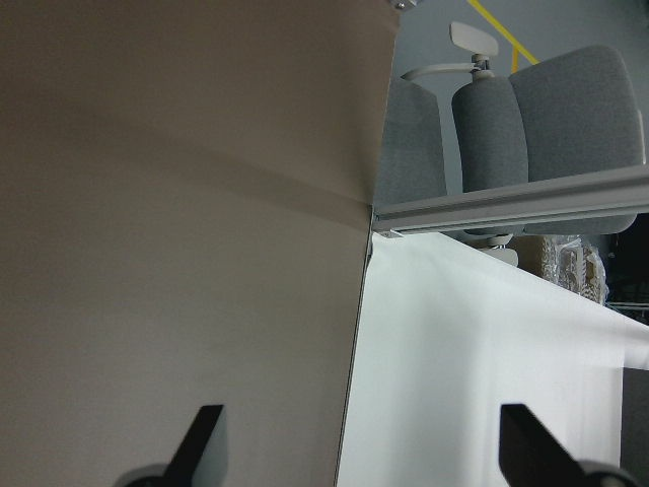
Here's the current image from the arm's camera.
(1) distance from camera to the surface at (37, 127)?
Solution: about 33.9 cm
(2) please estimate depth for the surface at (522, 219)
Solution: about 42.3 cm
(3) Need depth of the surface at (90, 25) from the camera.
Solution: about 37.2 cm
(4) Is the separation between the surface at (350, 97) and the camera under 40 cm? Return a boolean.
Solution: false
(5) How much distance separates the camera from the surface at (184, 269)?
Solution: about 39.5 cm
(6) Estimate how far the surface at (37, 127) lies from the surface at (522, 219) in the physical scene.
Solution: about 40.1 cm
